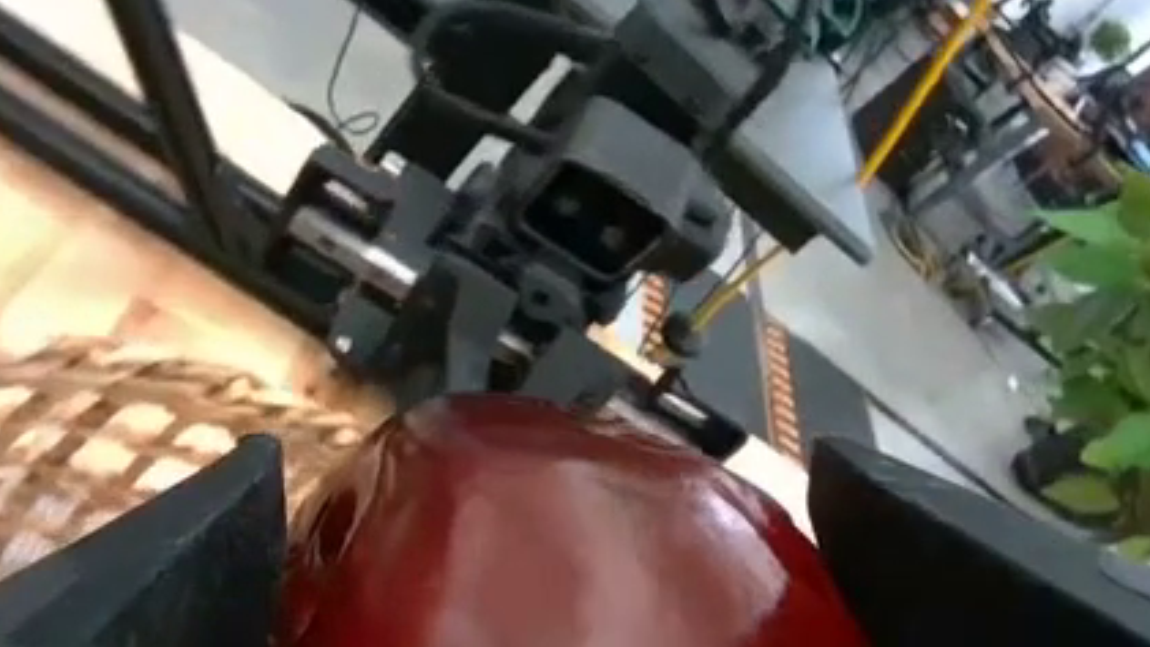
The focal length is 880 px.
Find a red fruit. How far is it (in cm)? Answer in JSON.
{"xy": [572, 637], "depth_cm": 7.5}
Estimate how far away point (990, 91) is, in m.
4.796
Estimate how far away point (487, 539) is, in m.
0.080
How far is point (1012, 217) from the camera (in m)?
4.666
